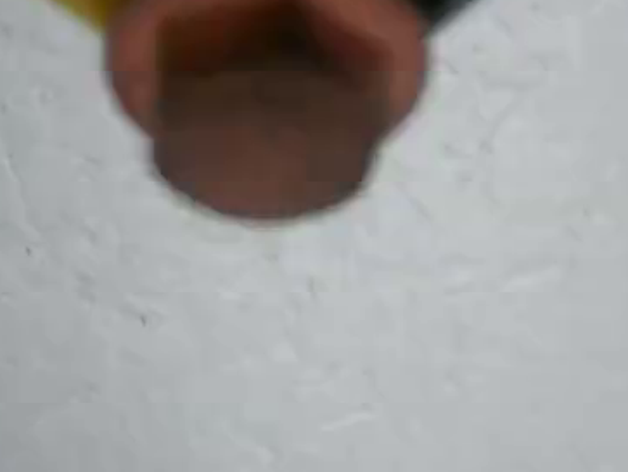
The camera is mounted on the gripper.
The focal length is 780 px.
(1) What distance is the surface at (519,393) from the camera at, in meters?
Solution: about 0.301 meters
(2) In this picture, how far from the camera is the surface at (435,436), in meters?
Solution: about 0.306 meters
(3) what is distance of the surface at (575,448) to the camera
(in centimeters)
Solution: about 29.5 centimeters
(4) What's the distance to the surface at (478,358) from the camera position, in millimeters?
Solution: about 305 millimeters
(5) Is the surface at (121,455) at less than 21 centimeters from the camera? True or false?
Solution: false
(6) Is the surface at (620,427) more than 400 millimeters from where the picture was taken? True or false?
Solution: false
